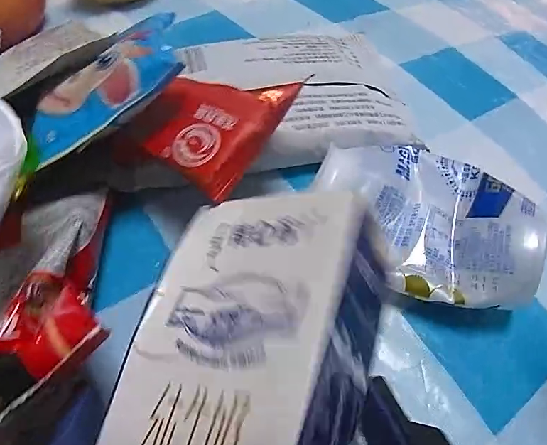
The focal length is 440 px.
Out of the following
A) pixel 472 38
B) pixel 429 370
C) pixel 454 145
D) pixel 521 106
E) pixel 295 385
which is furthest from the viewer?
pixel 472 38

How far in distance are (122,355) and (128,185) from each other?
0.212 feet

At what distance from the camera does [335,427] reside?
0.300 feet

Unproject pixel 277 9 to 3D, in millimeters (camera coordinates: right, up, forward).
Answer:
(5, 146, 275)

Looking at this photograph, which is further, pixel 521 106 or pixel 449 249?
pixel 521 106

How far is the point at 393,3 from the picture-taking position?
0.965 feet

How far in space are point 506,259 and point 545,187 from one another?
9.0 centimetres

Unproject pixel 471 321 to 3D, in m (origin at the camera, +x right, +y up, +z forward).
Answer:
(0.073, -0.034, 0.146)

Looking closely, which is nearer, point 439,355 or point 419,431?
point 419,431

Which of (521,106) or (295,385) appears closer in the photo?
(295,385)

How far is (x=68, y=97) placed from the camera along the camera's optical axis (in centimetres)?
14.4

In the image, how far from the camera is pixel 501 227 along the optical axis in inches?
5.36

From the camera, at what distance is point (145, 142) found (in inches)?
5.68

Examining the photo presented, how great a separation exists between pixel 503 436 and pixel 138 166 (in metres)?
0.162

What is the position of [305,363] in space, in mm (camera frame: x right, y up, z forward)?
(7, -28, 85)

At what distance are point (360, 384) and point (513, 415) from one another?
0.069 metres

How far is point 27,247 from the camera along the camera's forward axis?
0.133 meters

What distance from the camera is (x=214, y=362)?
90 mm

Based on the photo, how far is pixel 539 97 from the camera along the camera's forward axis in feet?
0.785

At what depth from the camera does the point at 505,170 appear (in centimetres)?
19.4

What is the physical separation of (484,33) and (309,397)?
31.1cm

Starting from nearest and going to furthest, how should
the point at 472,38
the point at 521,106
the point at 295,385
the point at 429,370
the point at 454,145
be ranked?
1. the point at 295,385
2. the point at 429,370
3. the point at 454,145
4. the point at 521,106
5. the point at 472,38

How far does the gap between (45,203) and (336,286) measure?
11.4cm
